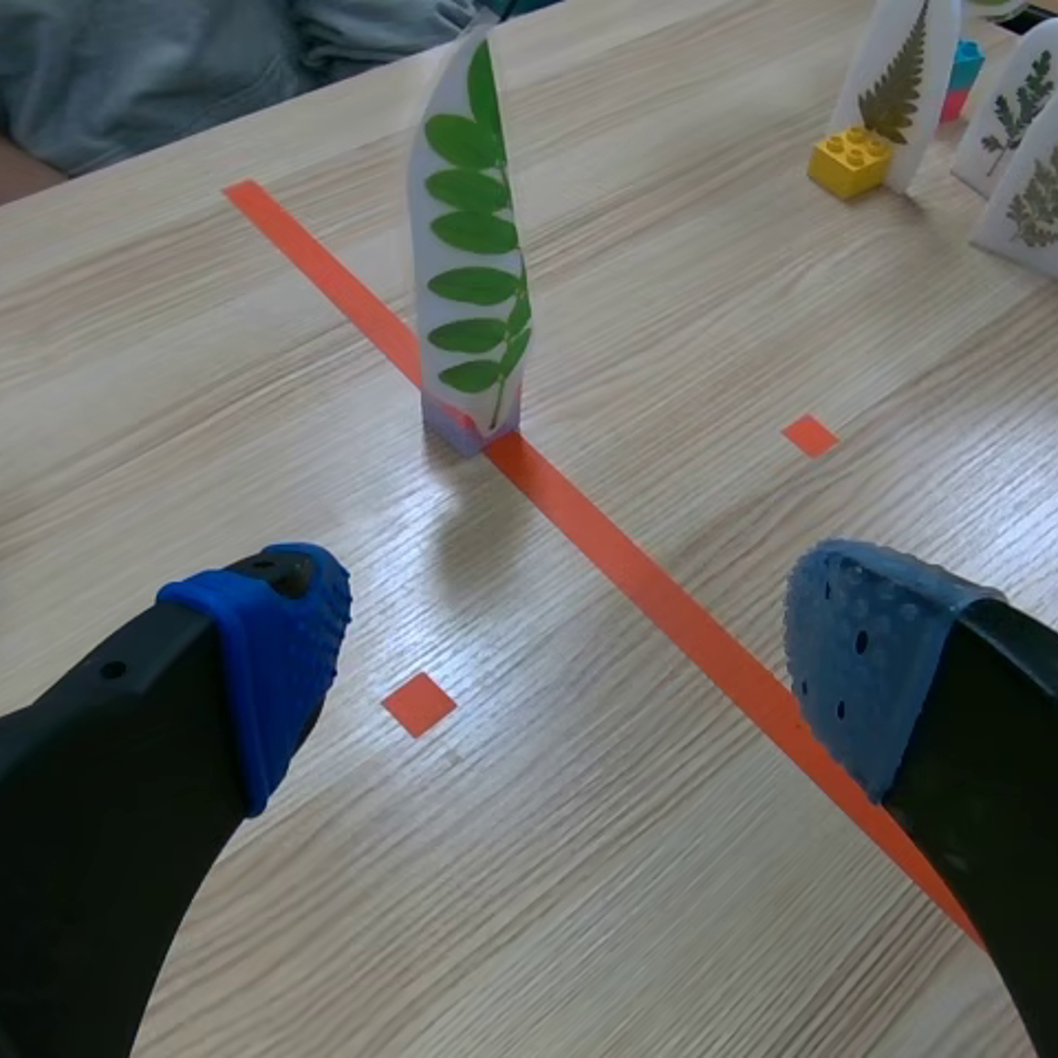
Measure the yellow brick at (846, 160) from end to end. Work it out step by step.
Actual size ≈ 4.5 cm
Edges: (815, 145), (883, 179)
Apparent size = √((883 − 815)² + (179 − 145)²) = 76 px
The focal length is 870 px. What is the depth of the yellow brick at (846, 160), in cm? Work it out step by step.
Distance from the camera = focal length × actual size / apparent size = 870 × 4.5 / 76 = 51.5 cm
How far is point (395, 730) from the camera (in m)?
0.314
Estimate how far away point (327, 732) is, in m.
0.313
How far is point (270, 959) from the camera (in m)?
0.270
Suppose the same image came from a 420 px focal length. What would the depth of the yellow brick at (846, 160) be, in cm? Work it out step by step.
Distance from the camera = focal length × actual size / apparent size = 420 × 4.5 / 76 = 24.9 cm
